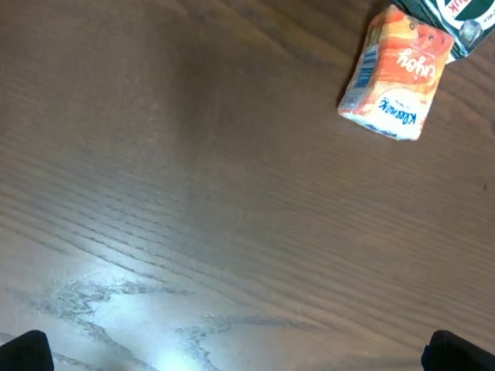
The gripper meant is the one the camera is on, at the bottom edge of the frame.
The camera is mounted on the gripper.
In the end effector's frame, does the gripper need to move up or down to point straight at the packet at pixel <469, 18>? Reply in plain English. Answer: For pointing at the packet at pixel <469, 18>, the required vertical shift in the gripper's frame is up.
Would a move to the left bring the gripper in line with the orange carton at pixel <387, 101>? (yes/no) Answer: No
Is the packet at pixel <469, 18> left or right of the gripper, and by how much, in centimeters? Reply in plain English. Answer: Measured sideways from the fingers, the position of the packet at pixel <469, 18> is 15.6 cm to the right.
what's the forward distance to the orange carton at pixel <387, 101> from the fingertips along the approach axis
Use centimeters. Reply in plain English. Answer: Along the tool axis, the orange carton at pixel <387, 101> sits beyond the tool tip by 18.8 cm.
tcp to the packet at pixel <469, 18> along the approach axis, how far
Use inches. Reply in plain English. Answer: Ignoring sideways offset, the packet at pixel <469, 18> is ahead of the fingertips along the gripper's pointing direction by 8.5 in.
